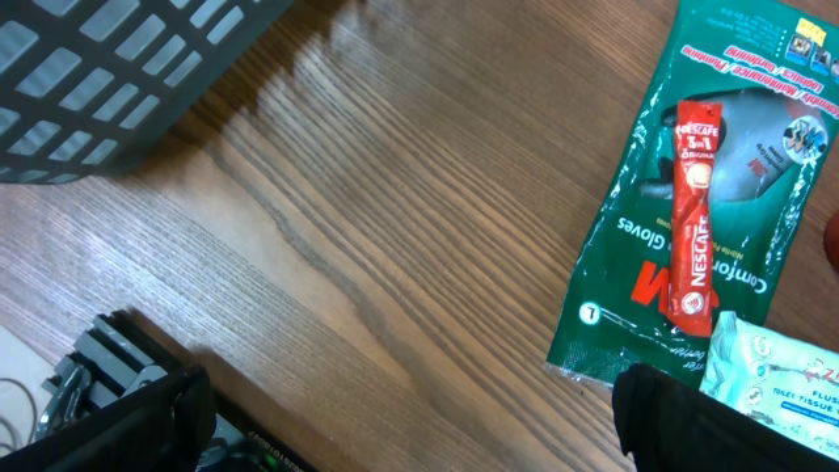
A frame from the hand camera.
1. The packet near (747, 57) relative to the end effector axis, up/down, as seen from the wrist camera?
56 mm up
2. How far ahead along the tool axis is the red coffee stick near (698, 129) from the TCP?
around 215 mm
3. Is 500 mm more than the distance from the fingertips to the pale tissue pack?
yes
4. Camera view: the red coffee stick left or right of the gripper?
right
